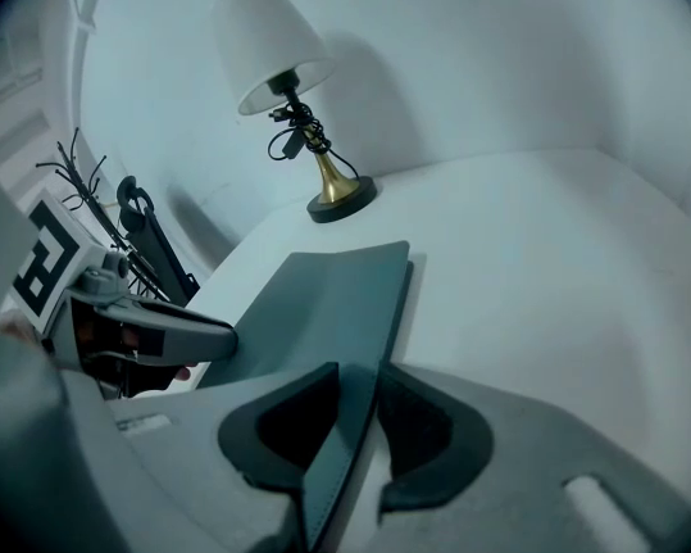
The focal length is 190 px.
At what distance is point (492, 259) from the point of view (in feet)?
0.437

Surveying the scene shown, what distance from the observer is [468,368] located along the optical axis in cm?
9.5

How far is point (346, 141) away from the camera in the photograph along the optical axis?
34.5cm

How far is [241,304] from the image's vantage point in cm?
24.9

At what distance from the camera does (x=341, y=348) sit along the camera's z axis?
0.430 feet

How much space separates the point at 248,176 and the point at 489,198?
0.582m

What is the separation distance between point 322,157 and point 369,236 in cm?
16.7

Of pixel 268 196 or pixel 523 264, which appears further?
pixel 268 196

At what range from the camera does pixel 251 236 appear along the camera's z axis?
17.94 inches

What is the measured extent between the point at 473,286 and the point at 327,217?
242 mm

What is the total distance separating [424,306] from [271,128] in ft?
1.606

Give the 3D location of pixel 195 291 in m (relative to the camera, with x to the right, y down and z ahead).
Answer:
(-0.572, 0.066, 0.644)

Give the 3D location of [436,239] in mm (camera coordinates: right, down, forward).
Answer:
(91, -37, 179)

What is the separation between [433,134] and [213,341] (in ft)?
1.420

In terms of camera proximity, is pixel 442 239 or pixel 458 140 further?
pixel 458 140

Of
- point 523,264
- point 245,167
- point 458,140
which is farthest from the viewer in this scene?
point 245,167

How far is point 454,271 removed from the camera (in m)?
0.144

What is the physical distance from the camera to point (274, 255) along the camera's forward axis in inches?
12.25

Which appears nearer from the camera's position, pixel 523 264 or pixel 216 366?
pixel 523 264

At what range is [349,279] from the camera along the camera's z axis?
158mm

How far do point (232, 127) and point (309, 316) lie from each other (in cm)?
54.3

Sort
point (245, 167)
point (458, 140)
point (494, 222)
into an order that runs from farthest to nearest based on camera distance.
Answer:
point (245, 167)
point (458, 140)
point (494, 222)

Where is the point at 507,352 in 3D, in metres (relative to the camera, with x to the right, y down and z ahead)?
(0.093, 0.046, 0.089)
